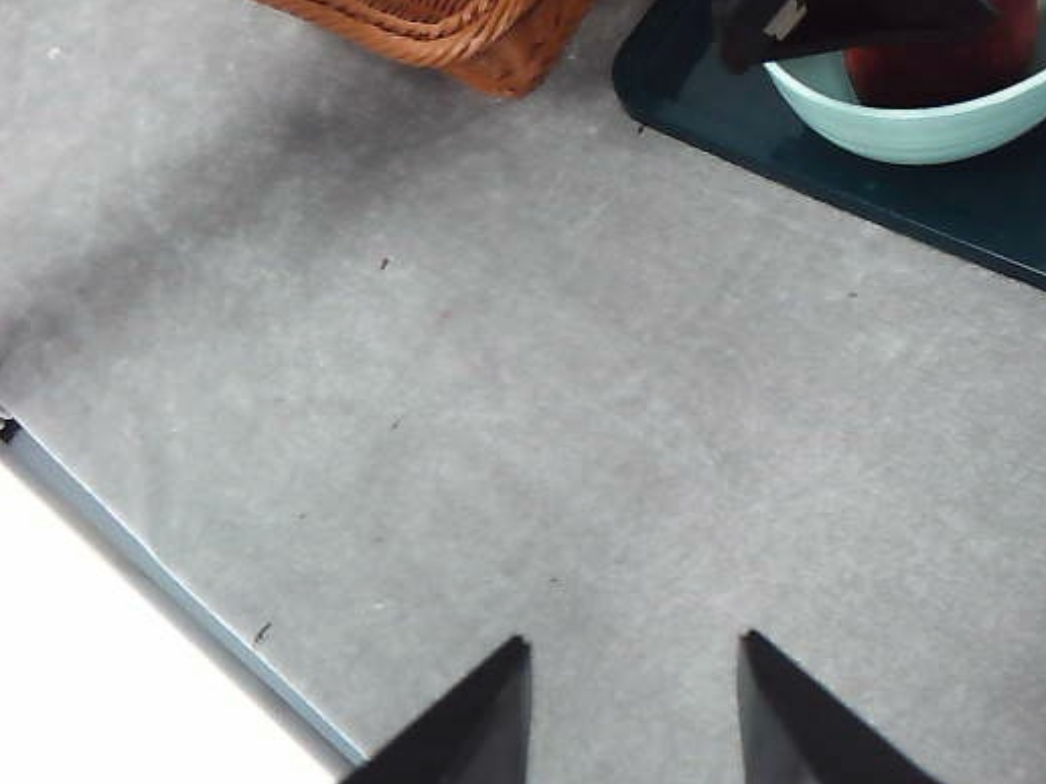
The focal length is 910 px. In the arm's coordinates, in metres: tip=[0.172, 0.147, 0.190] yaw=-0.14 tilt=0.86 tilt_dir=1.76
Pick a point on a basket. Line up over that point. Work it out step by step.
Basket: at (489, 23)
Going straight down, the gripper lands at: (831, 777)
Gap right in the image ≈ -0.089 m
Gap up in the image ≈ 0.254 m
Image right, in the arm's axes = (cos(yaw), sin(yaw)) = (cos(-0.14), sin(-0.14)) = (0.990, -0.140)
Image up, in the arm's axes = (-sin(yaw), cos(yaw)) = (0.140, 0.990)
Move = gap right × image right + gap up × image up = -0.089 × (0.990, -0.140) + 0.254 × (0.140, 0.990) = (-0.053, 0.264) m
Target = tip + move = (0.172, 0.147) + (-0.053, 0.264) = (0.119, 0.411) m
Length of the move = √((-0.053)² + 0.264²) = 0.269 m
Already lined up (within 0.02 m)? 0.269 ≥ 0.02, so no
